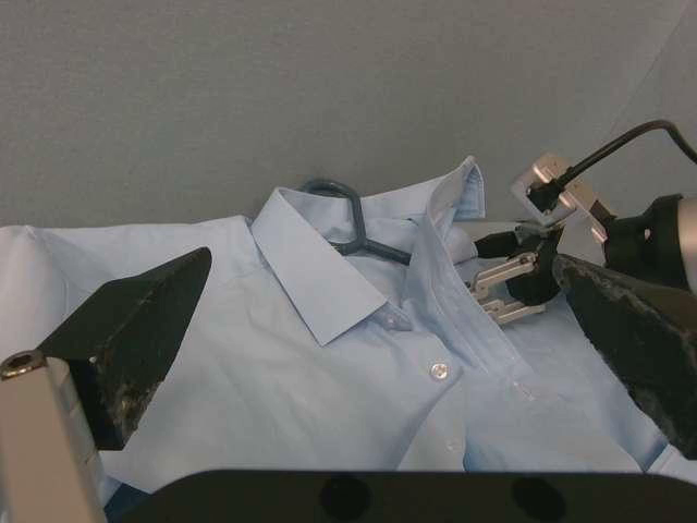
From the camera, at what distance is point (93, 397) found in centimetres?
9.3

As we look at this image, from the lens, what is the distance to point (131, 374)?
0.10 metres

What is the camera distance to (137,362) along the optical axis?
107 mm

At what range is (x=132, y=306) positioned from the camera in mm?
107

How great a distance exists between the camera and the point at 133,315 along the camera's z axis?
10.4cm

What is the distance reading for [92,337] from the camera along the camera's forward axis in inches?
3.77

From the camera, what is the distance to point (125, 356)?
0.10 metres

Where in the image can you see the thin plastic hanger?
(358,221)
